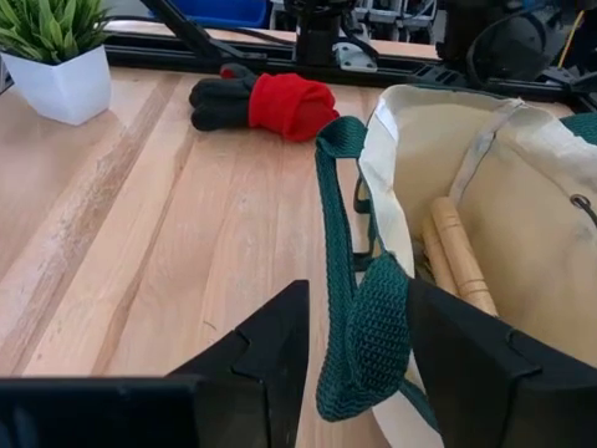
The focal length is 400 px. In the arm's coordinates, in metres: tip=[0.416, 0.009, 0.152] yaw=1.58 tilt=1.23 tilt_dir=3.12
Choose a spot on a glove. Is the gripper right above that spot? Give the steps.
Glove: pixel (284, 103)
Going straight down, the gripper lands at: (353, 326)
Gap right in the image ≈ -0.040 m
Gap up in the image ≈ 0.316 m
Image right, in the arm's axes = (cos(yaw), sin(yaw)) = (cos(1.58), sin(1.58)) = (-0.009, 1.000)
Image up, in the arm's axes = (-sin(yaw), cos(yaw)) = (-1.000, -0.009)
Move = gap right × image right + gap up × image up = -0.040 × (-0.009, 1.000) + 0.316 × (-1.000, -0.009) = (-0.316, -0.043) m
Target = tip + move = (0.416, 0.009) + (-0.316, -0.043) = (0.100, -0.034) m
Distance to move = √((-0.316)² + (-0.043)²) = 0.319 m
Lined up (within 0.02 m)? 0.319 ≥ 0.02, so no
